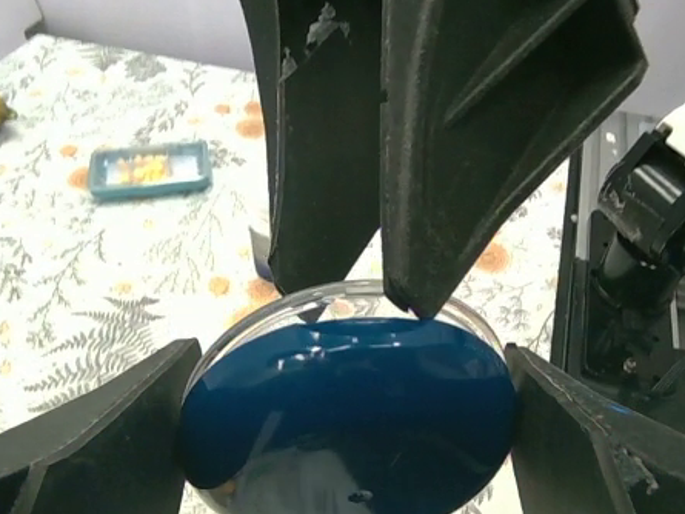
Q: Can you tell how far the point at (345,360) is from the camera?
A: 10.4 centimetres
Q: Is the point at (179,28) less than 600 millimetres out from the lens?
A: no
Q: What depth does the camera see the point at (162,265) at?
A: 53.5 centimetres
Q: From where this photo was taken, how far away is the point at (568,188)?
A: 61.9 centimetres
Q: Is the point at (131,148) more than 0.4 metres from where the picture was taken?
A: yes
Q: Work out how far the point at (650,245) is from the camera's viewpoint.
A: 41.6 centimetres
